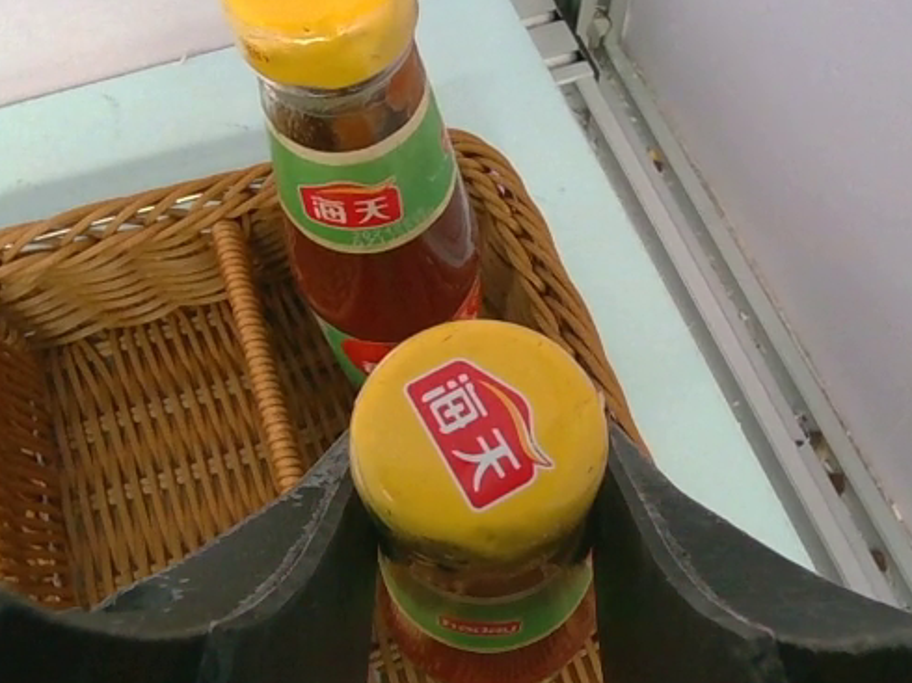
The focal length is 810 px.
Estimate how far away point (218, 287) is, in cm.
30.7
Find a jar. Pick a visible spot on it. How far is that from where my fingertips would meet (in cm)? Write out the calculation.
Where the fingertips would meet: at (487, 444), depth ≈ 14.9 cm
Jar: at (481, 441), depth ≈ 10.4 cm
Forward = object depth - fingertip depth = 10.4 - 14.9 = -4.5 cm
Right of the fingertips ≈ 0.0 cm
Down from the fingertips ≈ -0.5 cm
Distance = √(forward² + right² + down²) = √((-4.5)² + 0.0² + (-0.5)²) = 4.5 cm
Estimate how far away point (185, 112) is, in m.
0.364
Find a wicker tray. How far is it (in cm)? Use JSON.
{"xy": [10, 408], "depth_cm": 26.2}
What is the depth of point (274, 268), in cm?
30.5
